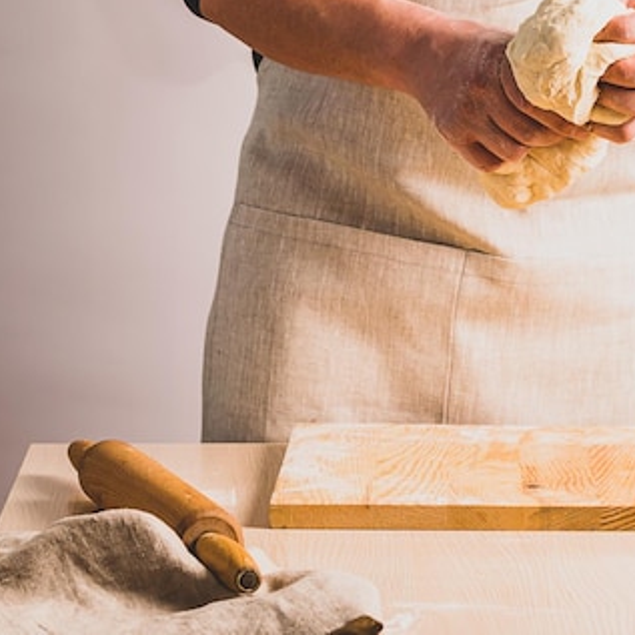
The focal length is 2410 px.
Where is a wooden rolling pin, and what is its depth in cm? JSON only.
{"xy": [165, 503], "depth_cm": 208.9}
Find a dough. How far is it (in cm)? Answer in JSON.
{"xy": [561, 89], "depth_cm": 227.0}
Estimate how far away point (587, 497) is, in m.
2.185
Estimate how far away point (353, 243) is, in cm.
258.2
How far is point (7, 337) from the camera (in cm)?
331.2
